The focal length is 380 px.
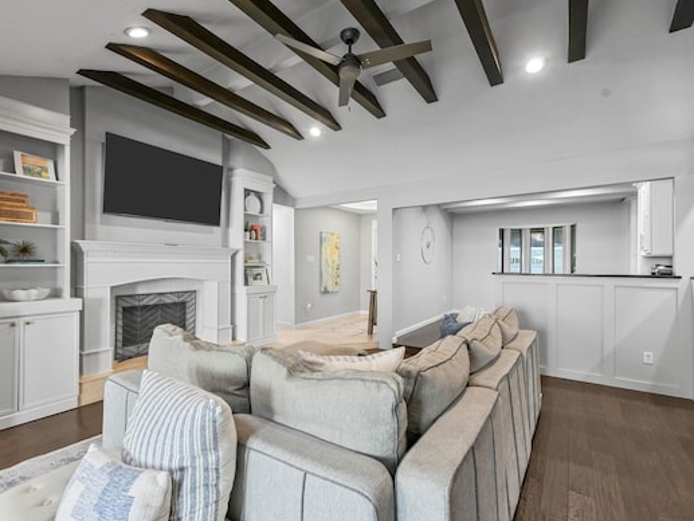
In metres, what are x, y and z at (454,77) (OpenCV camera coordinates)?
(0.99, -1.71, 3.63)

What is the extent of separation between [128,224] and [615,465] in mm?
4460

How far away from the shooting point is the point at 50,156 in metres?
3.15

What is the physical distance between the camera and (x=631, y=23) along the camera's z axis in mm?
2909

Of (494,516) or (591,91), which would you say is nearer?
(494,516)

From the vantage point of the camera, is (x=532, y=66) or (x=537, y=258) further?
(x=537, y=258)

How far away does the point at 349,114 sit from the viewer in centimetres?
433

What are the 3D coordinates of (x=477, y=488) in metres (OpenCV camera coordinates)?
(0.40, 0.70, 1.17)

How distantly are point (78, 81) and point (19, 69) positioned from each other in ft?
2.21

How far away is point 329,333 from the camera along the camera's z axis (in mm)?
6363

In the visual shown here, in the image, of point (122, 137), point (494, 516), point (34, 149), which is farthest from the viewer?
point (122, 137)

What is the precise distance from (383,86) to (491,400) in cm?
333

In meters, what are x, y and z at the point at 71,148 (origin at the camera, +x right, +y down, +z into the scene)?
(-2.59, -1.05, 3.44)

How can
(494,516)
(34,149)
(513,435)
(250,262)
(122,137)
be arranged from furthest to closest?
(250,262) → (122,137) → (34,149) → (513,435) → (494,516)

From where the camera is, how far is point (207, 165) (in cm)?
451

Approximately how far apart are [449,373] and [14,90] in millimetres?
3686

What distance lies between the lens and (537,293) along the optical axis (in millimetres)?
4324

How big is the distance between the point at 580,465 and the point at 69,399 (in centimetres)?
374

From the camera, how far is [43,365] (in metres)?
2.80

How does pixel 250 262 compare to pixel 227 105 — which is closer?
pixel 227 105

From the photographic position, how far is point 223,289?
187 inches

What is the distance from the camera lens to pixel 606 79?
3.36 m

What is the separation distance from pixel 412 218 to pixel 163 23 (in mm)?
4512
